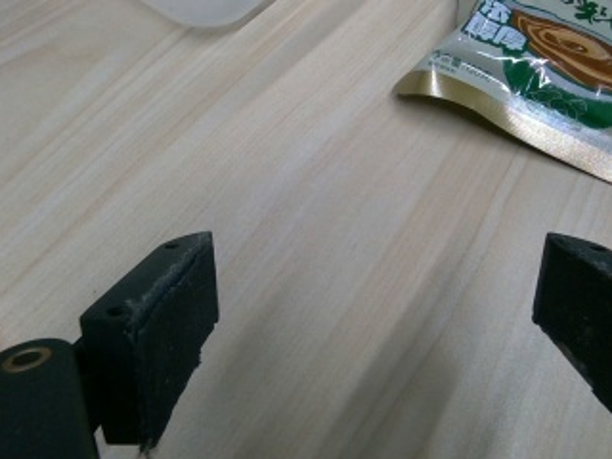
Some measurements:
Guess how far the sauce pouch at pixel (595, 87) is from the lens.
Answer: 0.147m
Is it more than 0.3m from the camera to the spot at (238, 121)?
Answer: no
What's the distance from my viewpoint to the spot at (505, 46)?
Answer: 0.148m
How far back from the lens is the spot at (35, 268)?
Answer: 0.131m
Checking: how far is the spot at (553, 125) from my camera right now?
Answer: 0.147m
Who's farther from the camera here, the spot at (247, 301) or the spot at (284, 136)?
Answer: the spot at (284, 136)
